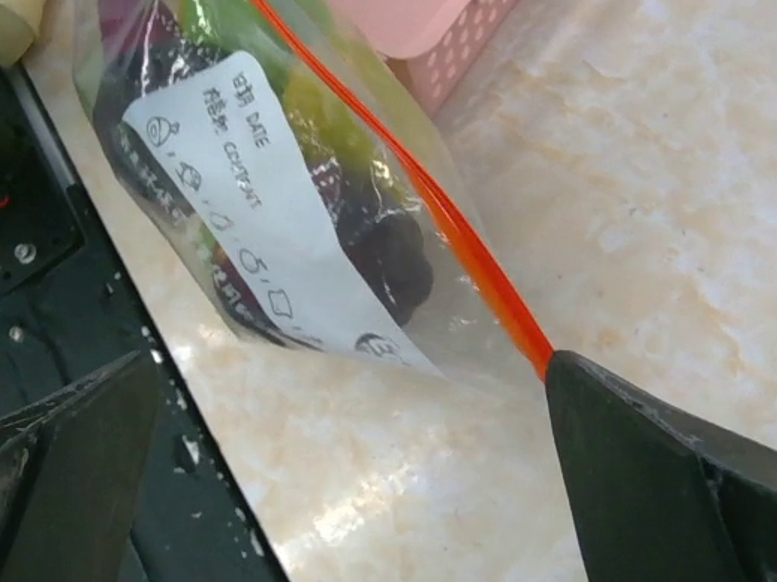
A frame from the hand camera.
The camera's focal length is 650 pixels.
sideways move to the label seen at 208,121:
Left by 5.0 cm.
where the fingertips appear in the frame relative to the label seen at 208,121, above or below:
Below.
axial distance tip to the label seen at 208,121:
9.9 cm.
